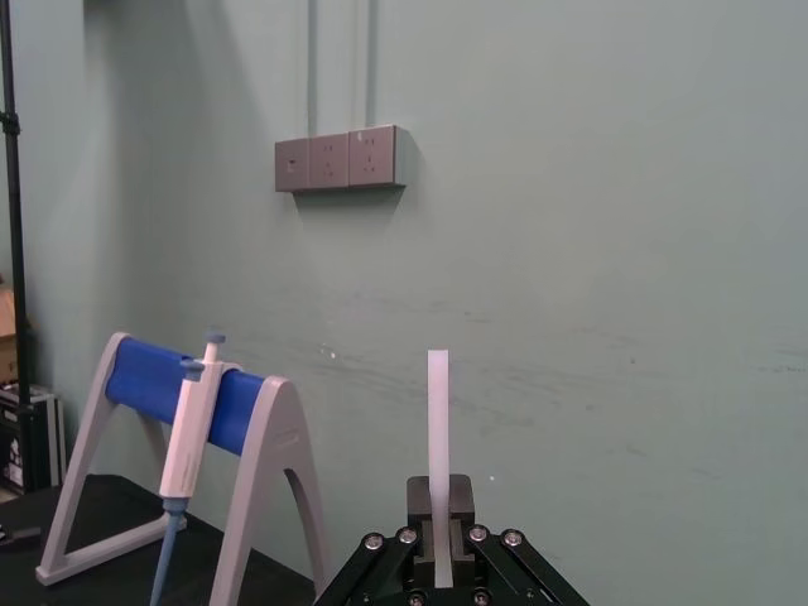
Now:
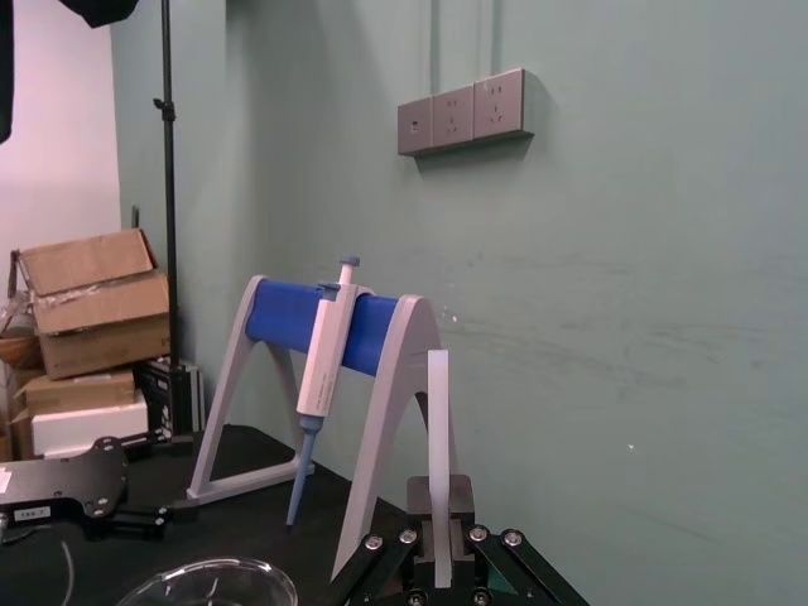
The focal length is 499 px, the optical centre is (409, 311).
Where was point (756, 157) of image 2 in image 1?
[589, 230]
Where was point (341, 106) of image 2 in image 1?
[216, 131]
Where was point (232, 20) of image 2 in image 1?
[92, 23]
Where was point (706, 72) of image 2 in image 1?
[550, 151]
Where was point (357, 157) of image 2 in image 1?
[234, 186]
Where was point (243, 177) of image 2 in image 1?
[107, 191]
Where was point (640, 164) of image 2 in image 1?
[498, 225]
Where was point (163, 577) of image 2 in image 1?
out of view
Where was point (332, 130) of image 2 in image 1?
[207, 155]
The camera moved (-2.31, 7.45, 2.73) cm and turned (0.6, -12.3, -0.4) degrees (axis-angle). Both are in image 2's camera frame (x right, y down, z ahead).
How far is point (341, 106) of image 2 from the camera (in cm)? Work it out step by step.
Match in image 1: (216, 131)
Lens distortion: small
Corrected for the turn = (216, 131) rotated by (-0.6, 12.3, 0.4) degrees = (333, 146)
Parallax in y = 146 - 106 = 40 px
Pixels from centre = 146 - 311 = -165 px
Depth = (focal length * move down - pixels from centre * move ahead) / parallax = (499 * 7.45 - (-165) * 2.73) / 40 = (3717.55 - (-450.45)) / 40 = 4168 / 40 = 104.2 cm
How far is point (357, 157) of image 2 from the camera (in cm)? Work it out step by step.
Match in image 1: (234, 186)
Lens distortion: small
Corrected for the turn = (234, 186) rotated by (-0.6, 12.3, 0.4) degrees = (349, 197)
Parallax in y = 197 - 157 = 40 px
Pixels from centre = 197 - 311 = -114 px
Depth = (focal length * move down - pixels from centre * move ahead) / parallax = (499 * 7.45 - (-114) * 2.73) / 40 = (3717.55 - (-311.22)) / 40 = 4028.77 / 40 = 100.7 cm
